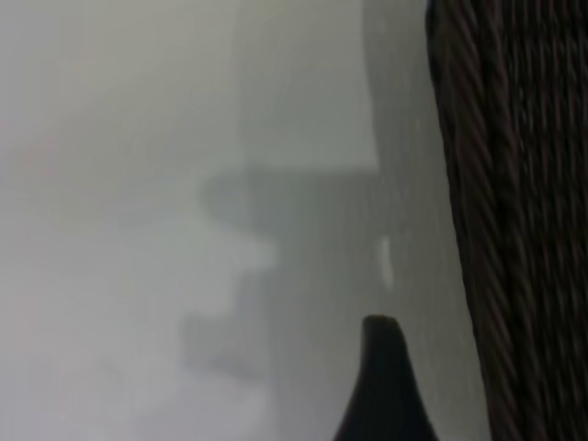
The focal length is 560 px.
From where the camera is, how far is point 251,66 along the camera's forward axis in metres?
0.291

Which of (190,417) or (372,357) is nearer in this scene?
(372,357)

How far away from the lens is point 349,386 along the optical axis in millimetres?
287

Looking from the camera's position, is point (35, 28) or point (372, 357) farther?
point (35, 28)

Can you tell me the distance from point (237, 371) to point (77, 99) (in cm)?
16.2

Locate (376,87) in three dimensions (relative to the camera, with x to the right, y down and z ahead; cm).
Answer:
(3.9, -7.2, 29.0)

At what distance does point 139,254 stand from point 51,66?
10.7 cm

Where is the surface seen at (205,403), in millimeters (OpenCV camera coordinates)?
(-48, 90, 286)

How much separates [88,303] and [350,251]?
0.136 meters

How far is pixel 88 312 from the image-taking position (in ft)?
0.945

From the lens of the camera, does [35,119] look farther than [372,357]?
Yes

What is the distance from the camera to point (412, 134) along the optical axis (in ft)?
0.949

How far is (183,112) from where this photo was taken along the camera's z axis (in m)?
0.291

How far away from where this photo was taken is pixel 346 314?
0.287 m

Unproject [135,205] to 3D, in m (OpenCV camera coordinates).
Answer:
(-0.084, -0.011, 0.290)

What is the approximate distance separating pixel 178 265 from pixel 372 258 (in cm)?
9.9

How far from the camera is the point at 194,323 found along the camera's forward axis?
0.288 meters

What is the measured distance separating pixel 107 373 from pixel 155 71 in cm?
15.6

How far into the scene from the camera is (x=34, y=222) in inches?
11.41

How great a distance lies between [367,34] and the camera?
0.954ft

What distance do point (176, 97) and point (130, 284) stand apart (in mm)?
99
